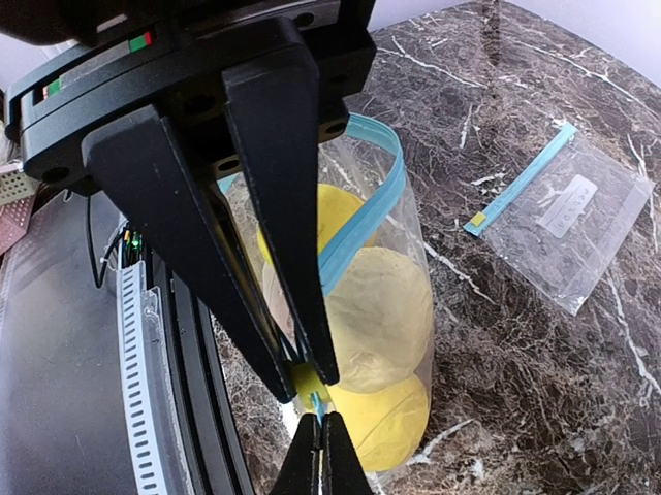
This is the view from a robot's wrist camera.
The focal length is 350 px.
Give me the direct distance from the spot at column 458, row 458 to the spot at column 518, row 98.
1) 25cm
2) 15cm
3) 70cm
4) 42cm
4
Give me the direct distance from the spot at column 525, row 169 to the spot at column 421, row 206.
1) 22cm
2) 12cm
2
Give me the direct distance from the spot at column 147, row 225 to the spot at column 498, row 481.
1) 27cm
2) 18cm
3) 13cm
1
